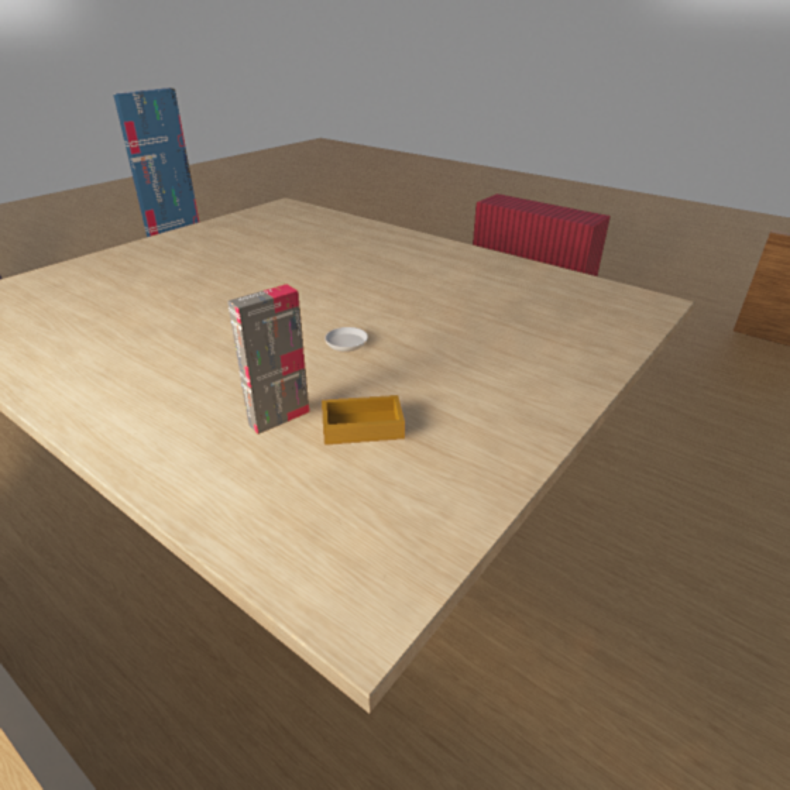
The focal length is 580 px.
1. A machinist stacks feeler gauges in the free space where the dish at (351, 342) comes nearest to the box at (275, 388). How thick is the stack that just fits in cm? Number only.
17
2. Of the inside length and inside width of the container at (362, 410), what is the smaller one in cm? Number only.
6
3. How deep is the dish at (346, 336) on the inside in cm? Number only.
1
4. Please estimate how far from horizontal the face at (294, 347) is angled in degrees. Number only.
90
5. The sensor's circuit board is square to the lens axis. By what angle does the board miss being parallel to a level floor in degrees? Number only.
56
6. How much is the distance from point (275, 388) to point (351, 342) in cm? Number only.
28
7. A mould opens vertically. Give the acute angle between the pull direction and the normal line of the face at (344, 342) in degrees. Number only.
5
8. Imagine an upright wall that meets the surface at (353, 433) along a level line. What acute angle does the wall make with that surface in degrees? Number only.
1
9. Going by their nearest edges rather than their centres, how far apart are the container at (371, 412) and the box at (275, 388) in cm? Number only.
2
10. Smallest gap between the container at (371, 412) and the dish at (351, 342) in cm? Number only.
19
